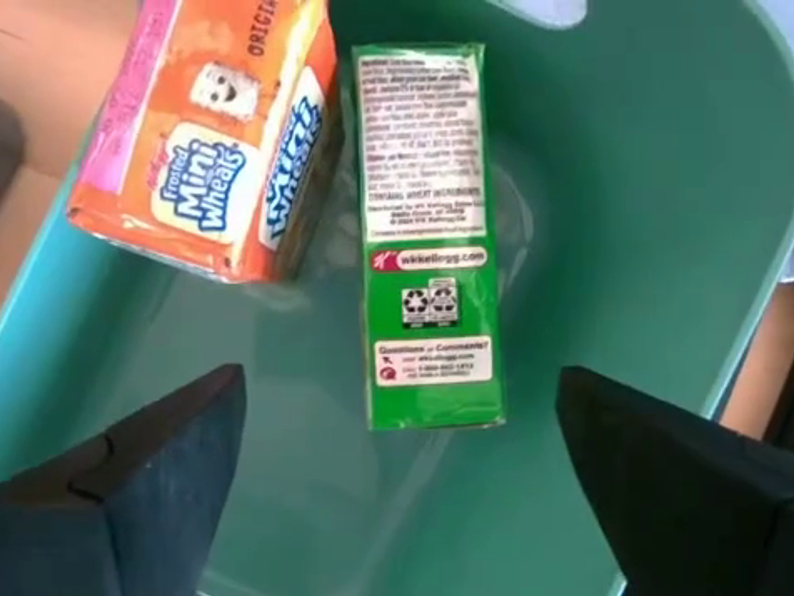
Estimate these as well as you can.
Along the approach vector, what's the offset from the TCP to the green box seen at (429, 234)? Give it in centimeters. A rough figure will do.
6 centimeters
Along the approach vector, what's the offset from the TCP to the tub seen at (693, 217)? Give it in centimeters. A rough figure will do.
5 centimeters
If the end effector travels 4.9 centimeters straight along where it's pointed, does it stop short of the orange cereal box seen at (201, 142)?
nope
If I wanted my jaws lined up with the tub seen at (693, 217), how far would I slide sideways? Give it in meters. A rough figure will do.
0.08 meters right
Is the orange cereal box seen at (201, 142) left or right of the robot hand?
left
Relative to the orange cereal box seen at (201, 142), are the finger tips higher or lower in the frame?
lower
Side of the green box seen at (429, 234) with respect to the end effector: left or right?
right
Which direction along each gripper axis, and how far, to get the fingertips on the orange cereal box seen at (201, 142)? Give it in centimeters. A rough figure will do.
4 centimeters left, 5 centimeters up, 3 centimeters forward
